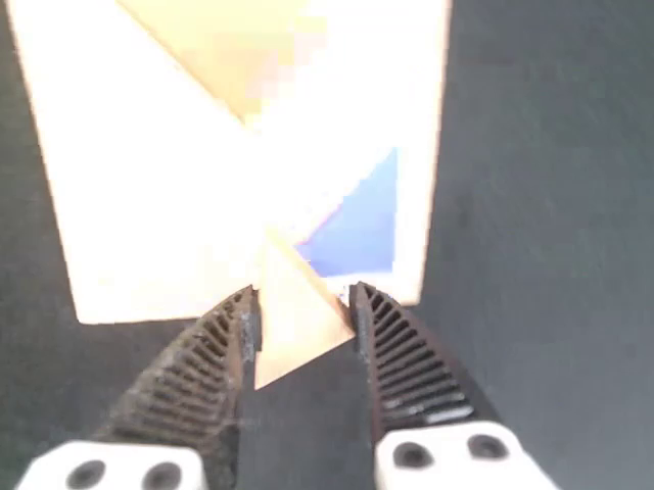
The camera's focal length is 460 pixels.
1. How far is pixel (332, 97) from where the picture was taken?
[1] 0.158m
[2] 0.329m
[1]
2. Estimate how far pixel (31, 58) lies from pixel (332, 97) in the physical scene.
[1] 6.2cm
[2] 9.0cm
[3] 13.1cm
[2]
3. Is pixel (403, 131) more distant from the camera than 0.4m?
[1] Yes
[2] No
[2]
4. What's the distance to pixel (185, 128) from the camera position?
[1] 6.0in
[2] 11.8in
[1]
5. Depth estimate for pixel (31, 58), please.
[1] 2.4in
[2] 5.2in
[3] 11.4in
[2]
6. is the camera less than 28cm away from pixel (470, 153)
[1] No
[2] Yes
[2]
